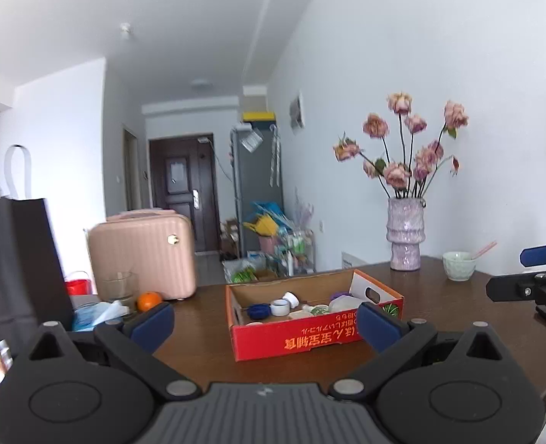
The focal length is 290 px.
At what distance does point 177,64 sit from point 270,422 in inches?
146.98

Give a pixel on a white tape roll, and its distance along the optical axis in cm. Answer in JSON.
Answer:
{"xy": [280, 307], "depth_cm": 62.2}

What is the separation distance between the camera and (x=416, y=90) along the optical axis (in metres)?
0.97

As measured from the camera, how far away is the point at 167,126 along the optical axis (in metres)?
4.66

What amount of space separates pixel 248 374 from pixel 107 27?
289.1cm

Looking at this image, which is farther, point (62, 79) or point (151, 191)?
point (151, 191)

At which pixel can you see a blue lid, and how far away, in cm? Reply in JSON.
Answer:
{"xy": [259, 310], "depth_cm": 62.3}

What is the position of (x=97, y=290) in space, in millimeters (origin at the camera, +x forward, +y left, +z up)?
(665, 484, -185)

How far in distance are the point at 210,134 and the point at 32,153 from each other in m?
3.11

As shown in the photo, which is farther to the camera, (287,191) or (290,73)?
(287,191)

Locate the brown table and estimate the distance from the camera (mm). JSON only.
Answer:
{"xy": [199, 323], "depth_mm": 601}

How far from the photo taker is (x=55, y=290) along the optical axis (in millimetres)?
440

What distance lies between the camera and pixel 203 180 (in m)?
4.92

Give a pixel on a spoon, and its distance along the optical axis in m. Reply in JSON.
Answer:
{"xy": [486, 249], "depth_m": 0.651}

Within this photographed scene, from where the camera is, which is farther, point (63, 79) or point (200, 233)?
point (200, 233)

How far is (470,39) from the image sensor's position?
615mm

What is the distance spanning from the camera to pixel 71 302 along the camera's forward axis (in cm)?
52.3

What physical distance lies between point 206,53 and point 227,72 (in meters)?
0.64

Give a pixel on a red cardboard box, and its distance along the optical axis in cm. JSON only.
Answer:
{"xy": [306, 340], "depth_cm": 46.0}

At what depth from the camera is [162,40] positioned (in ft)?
7.71

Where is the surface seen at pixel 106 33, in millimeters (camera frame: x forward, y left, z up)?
(1924, 1554, 1811)

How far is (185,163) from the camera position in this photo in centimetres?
482.1
